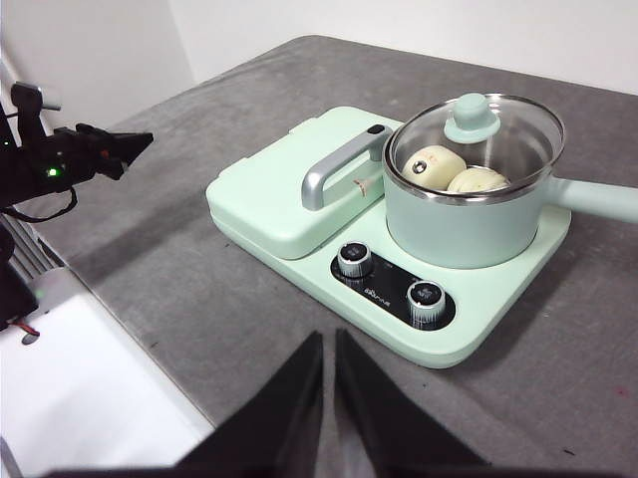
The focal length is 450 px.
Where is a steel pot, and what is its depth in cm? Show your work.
Pixel: (451, 229)
Endpoints: (478, 94), (524, 248)
Apparent size = √((524 − 478)² + (248 − 94)²) = 161 px
Real size ≈ 15.0 cm
Depth = focal length × real size / apparent size = 450 × 15.0 / 161 = 41.9 cm
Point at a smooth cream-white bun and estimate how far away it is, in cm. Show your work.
Pixel: (431, 168)
Endpoints: (416, 152), (449, 183)
Apparent size = √((449 − 416)² + (183 − 152)²) = 45 px
Real size ≈ 4.6 cm
Depth = focal length × real size / apparent size = 450 × 4.6 / 45 = 46.0 cm
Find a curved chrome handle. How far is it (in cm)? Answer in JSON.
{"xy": [371, 139], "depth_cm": 49.4}
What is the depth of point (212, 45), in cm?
147.3
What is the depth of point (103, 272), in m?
0.58
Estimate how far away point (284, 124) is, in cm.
80.9
